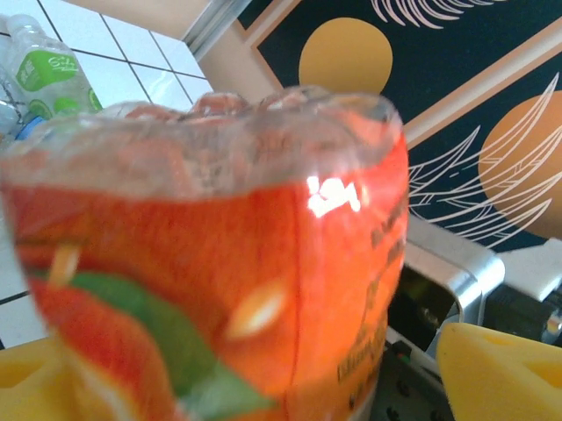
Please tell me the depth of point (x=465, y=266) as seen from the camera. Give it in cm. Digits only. 11.5
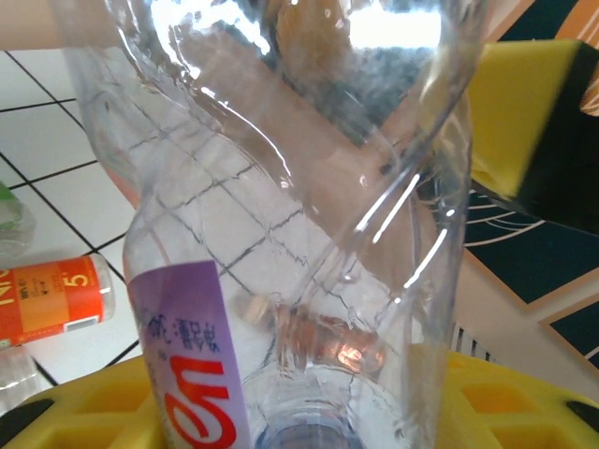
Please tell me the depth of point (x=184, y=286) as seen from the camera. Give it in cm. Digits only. 3.7
